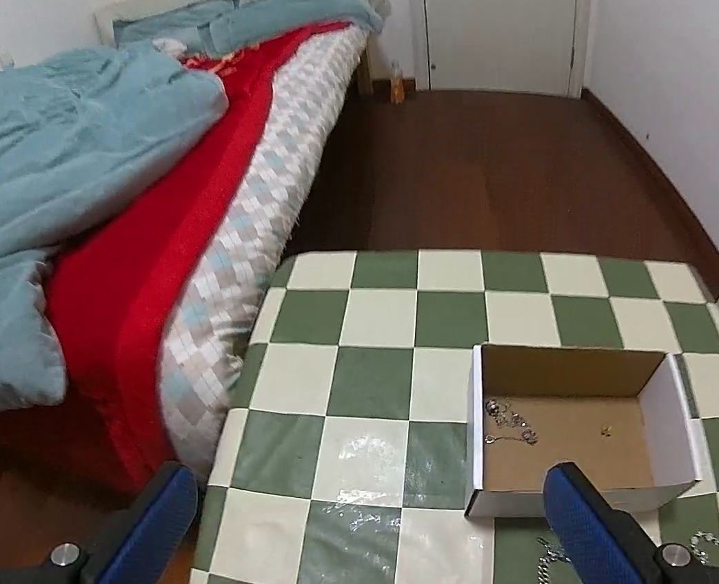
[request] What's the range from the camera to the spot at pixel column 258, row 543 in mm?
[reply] 288 mm
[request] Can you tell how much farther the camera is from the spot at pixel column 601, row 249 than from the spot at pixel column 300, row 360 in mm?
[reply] 700 mm
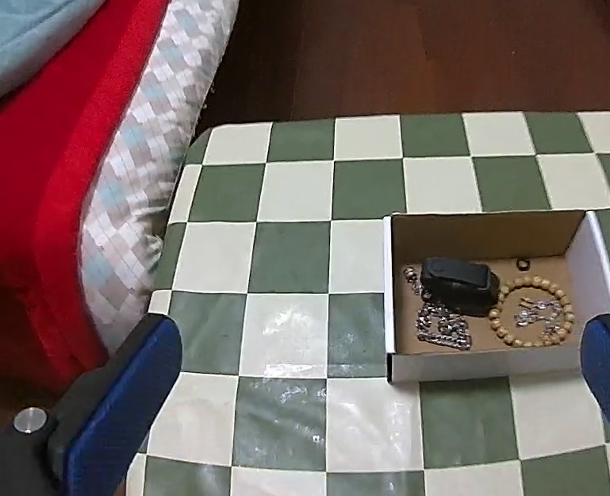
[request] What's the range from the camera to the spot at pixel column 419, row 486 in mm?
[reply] 333 mm
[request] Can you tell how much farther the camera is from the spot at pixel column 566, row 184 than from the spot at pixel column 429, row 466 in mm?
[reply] 116 mm
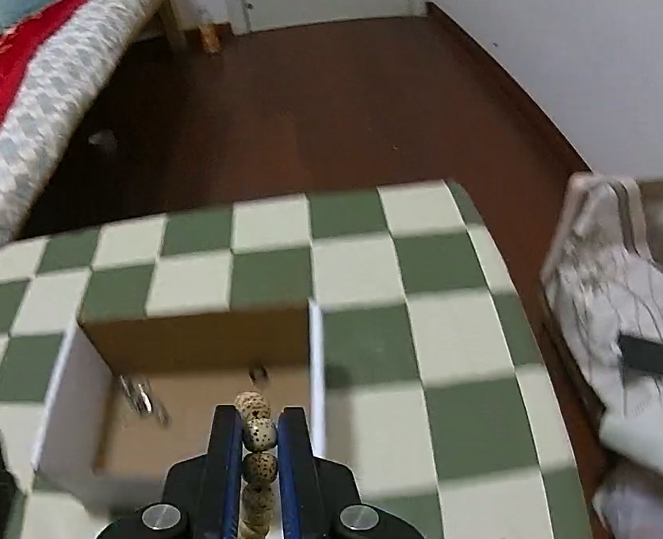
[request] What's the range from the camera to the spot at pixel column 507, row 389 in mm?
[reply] 339 mm
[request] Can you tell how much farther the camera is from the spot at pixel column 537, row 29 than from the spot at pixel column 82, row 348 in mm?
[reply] 885 mm
